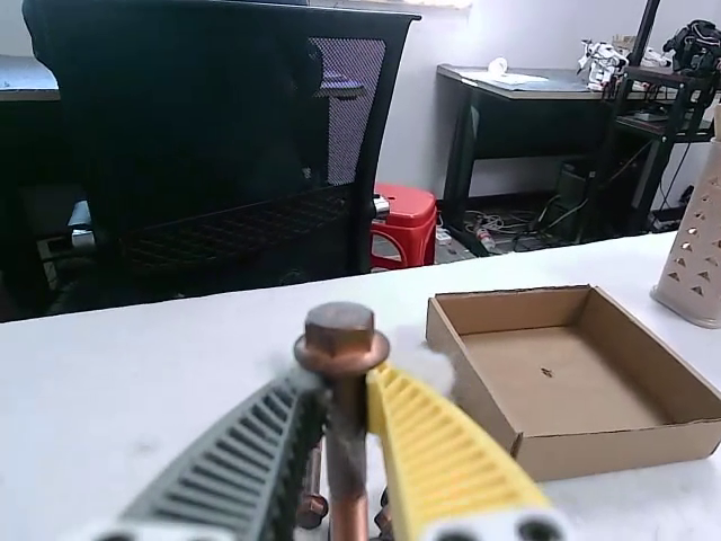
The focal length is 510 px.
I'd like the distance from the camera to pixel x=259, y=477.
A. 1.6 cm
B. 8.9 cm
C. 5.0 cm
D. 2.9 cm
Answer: B
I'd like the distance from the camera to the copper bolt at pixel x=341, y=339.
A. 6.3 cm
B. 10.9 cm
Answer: B
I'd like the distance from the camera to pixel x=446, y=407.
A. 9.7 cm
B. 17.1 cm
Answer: A
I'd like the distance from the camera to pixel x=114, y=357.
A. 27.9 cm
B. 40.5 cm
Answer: B
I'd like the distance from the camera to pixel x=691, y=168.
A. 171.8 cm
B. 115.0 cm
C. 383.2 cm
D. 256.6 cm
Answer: D
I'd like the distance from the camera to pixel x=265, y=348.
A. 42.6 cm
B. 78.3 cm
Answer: A
